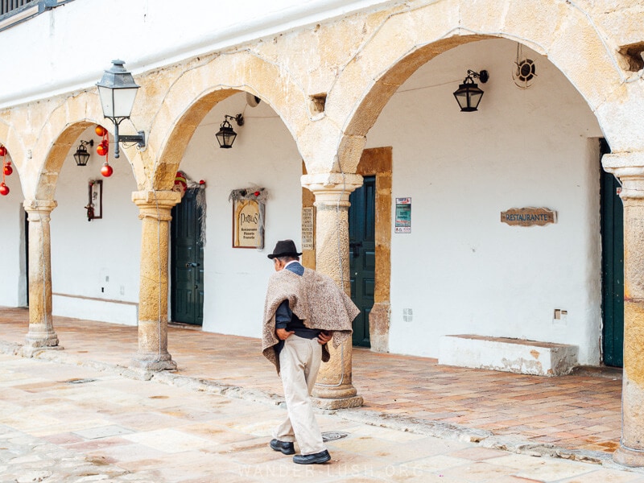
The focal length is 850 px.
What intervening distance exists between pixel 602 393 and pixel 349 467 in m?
2.90

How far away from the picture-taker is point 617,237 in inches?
307

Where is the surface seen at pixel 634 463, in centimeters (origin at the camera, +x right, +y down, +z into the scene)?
(173, 123, 470)

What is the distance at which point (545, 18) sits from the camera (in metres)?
5.14

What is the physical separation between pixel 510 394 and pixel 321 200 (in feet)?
7.33

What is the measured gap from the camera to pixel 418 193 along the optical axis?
366 inches

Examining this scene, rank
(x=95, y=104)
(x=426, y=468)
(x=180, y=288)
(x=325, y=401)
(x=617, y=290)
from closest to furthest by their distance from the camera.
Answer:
(x=426, y=468) → (x=325, y=401) → (x=617, y=290) → (x=95, y=104) → (x=180, y=288)

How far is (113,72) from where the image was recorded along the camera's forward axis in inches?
326

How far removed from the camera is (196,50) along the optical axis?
8043mm

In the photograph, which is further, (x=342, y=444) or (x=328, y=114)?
(x=328, y=114)

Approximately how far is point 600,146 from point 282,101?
3014mm

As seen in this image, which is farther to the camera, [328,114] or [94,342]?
[94,342]

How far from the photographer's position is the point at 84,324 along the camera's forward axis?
13442 mm

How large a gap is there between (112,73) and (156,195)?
49.3 inches

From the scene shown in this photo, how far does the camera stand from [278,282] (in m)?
5.09

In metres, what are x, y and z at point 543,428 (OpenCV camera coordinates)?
(1.50, 1.26, 5.74)

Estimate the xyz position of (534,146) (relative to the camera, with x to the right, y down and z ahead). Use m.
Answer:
(2.06, -0.91, 8.22)

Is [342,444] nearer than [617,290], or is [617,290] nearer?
[342,444]

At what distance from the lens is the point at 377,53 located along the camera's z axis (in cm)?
628

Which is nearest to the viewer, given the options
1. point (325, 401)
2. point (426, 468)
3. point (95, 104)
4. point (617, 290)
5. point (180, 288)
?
point (426, 468)

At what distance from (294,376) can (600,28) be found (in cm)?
269

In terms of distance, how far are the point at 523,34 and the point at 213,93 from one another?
11.5 feet

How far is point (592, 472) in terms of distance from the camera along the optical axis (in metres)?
4.68
